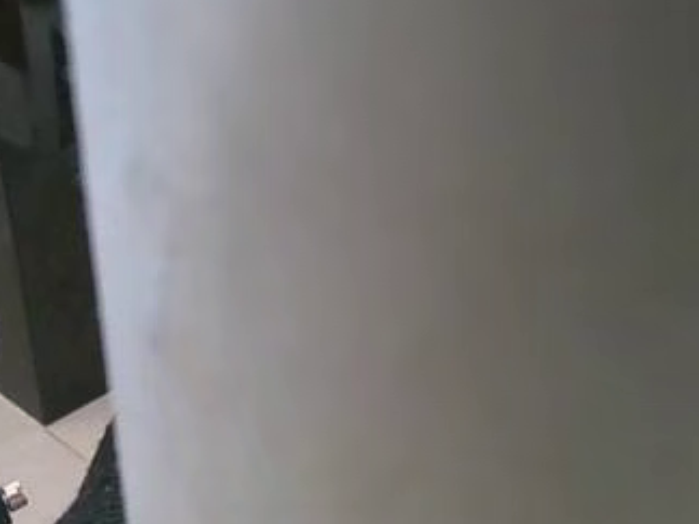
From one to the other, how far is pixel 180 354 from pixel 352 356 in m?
0.011

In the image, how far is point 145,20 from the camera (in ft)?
0.152

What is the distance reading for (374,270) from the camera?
0.146 feet

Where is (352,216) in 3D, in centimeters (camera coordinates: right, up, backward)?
(0.0, 0.2, -4.4)

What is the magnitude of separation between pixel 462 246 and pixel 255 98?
0.013 metres

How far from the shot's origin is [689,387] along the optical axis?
4.5 centimetres

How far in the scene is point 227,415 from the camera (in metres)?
0.050

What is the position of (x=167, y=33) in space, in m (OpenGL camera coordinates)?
(-0.010, 0.012, -0.046)

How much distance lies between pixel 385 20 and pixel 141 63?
0.014 meters

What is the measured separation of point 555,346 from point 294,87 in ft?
0.060

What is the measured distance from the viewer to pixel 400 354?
0.045 metres

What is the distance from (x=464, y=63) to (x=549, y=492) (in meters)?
0.023

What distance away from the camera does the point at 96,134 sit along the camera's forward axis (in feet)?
0.171

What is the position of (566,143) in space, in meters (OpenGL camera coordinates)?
(0.010, 0.005, -0.041)

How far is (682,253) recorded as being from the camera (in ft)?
0.139

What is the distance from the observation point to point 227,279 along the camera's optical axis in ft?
0.157

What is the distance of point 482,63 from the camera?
0.041 meters

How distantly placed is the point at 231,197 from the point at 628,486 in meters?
0.026
